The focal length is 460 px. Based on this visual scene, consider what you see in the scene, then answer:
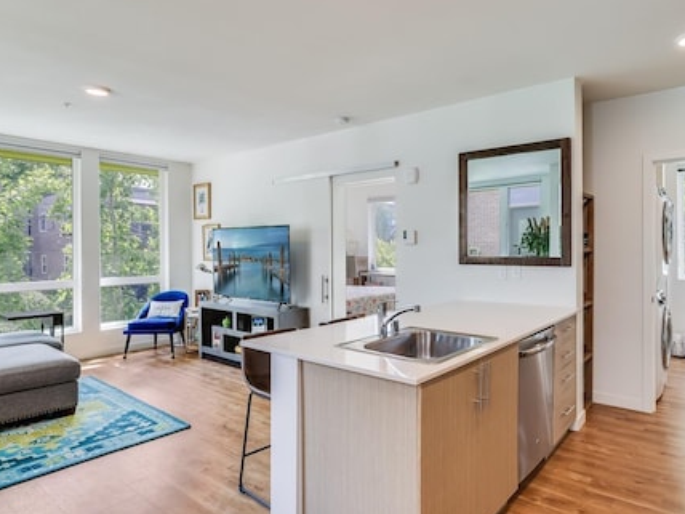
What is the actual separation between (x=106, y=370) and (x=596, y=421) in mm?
4710

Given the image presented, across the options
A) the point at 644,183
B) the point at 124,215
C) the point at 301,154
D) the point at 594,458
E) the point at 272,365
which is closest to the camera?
the point at 272,365

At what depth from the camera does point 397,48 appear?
8.71 ft

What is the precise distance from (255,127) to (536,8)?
3.03 m

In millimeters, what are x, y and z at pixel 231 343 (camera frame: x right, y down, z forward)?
(-1195, 957, 5312)

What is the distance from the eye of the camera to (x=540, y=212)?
314 centimetres

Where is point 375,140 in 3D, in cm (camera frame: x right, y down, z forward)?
(32, -109, 428)

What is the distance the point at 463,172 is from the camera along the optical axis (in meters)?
3.53

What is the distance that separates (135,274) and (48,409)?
271 centimetres

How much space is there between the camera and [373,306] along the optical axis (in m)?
4.71

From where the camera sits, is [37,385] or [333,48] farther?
[37,385]

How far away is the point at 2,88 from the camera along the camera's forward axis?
366 centimetres

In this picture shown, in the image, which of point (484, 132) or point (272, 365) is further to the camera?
point (484, 132)

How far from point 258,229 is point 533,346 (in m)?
3.54

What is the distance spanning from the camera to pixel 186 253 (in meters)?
6.58

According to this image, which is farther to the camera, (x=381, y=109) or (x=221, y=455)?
(x=381, y=109)

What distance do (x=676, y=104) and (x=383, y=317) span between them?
273cm

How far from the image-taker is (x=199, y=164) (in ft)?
21.4

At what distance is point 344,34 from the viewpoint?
2.51m

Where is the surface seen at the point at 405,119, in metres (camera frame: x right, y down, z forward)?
(0.57, -1.21, 4.01)

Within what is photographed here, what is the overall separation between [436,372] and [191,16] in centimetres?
209

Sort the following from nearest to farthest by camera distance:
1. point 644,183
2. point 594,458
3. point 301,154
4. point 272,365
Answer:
point 272,365 → point 594,458 → point 644,183 → point 301,154

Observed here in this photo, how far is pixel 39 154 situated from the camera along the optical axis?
5.41 metres
